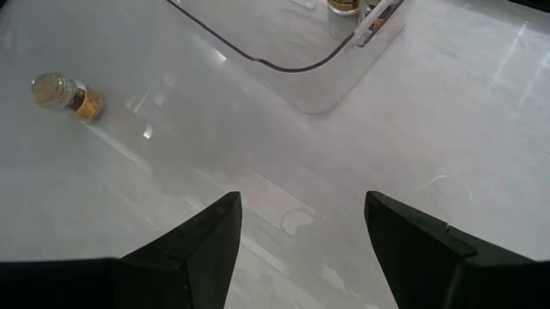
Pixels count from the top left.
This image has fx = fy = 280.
Of the point at (455,184) and the loose jar located at (64,93), is the latter farther from the camera?
Answer: Yep
What distance separates the point at (114,104) from the camera? Tell me briefly.
Answer: 330 mm from the camera.
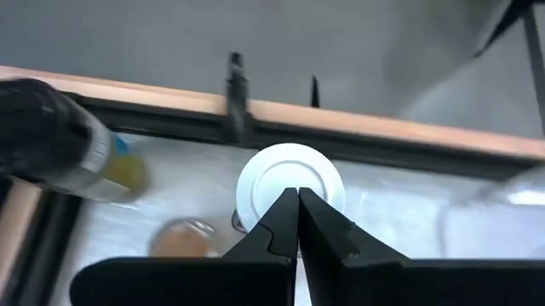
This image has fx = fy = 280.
Of the white lid located at (288,168) and the point at (355,172), is the latter farther from the camera?
Answer: Yep
What distance separates the point at (388,223) from the camera? Tell me briefly.
Answer: 206 mm from the camera.
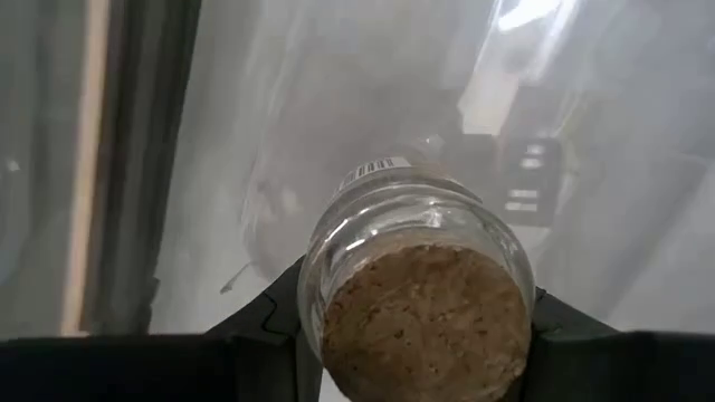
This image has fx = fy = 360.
Of the spice jar located at (415,292) and the point at (358,102), is the latter farther from the camera?
Answer: Yep
What distance separates the point at (382,365) from the camera? Tell me briefly.
Answer: 62 mm from the camera.
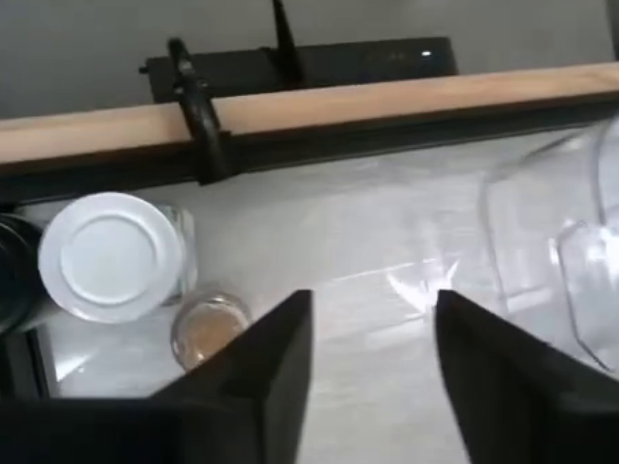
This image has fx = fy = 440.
Of the white-lidded jar located at (114,255) and the small tan-lidded jar located at (211,329), is the latter farther from the camera?
Answer: Yep
What distance separates the point at (329,314) from the camera? Tell me briefly.
Answer: 280 mm from the camera.
